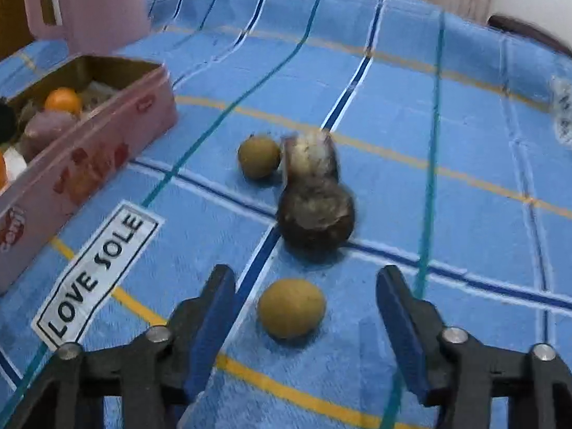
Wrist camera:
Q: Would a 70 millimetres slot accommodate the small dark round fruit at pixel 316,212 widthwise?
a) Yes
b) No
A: a
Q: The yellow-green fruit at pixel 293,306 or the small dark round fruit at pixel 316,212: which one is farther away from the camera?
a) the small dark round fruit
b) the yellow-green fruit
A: a
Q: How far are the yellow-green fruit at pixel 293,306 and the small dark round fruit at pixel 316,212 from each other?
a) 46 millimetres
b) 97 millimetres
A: a
